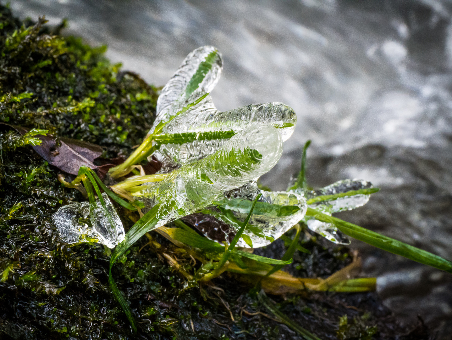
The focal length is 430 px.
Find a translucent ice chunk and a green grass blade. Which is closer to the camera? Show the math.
Translucent ice chunk: pixel (217, 173), depth ≈ 13.1 cm
Green grass blade: pixel (123, 247), depth ≈ 15.2 cm
Depths: 13.1 < 15.2
Answer: translucent ice chunk
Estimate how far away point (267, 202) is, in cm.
16.4
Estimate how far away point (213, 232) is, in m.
0.175
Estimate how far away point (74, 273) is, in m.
0.153
